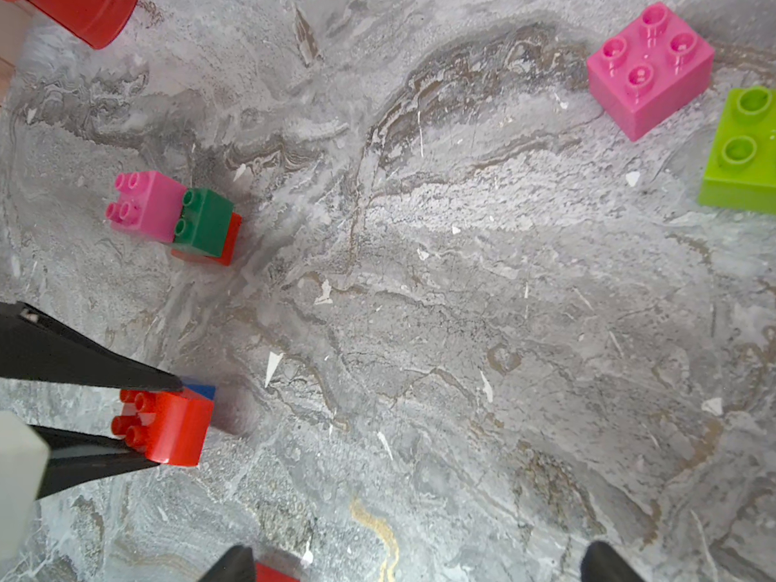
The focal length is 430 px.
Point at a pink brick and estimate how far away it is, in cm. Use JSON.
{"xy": [649, 71], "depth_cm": 16.0}
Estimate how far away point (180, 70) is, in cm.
35.9
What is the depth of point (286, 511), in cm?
22.4
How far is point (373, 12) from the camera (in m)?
0.268
